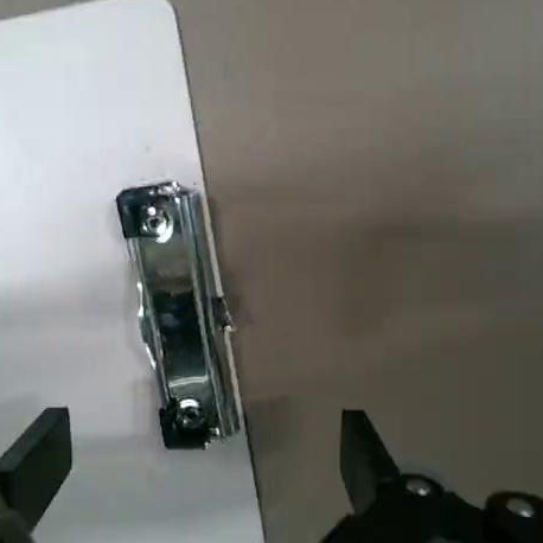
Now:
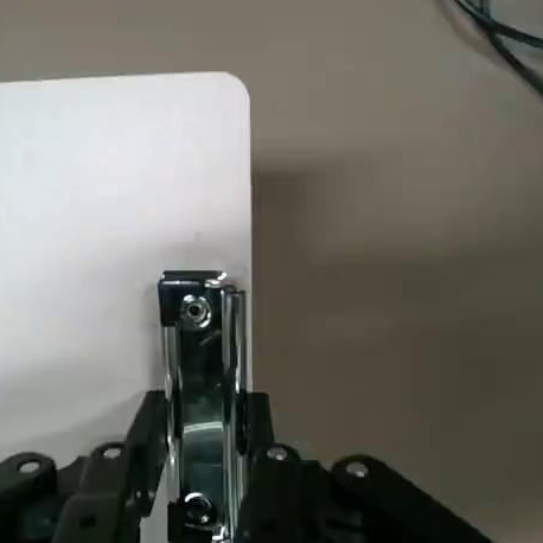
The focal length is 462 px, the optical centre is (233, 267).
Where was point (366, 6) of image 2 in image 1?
out of view
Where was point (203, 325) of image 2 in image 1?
moved
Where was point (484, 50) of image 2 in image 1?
out of view
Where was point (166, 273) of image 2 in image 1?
moved
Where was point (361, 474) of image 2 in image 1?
on the gripper
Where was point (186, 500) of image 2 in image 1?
moved
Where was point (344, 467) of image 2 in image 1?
on the gripper
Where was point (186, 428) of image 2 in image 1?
moved
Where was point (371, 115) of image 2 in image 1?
out of view
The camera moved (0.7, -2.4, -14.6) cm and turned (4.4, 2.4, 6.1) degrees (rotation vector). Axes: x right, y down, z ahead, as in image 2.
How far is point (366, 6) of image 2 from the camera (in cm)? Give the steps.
Match in image 1: out of view, so can't triangulate
Depth by eye ≈ 28.9 cm
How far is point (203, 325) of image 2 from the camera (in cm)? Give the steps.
Match in image 1: it moved, so can't triangulate
Depth by eye ≈ 14.1 cm
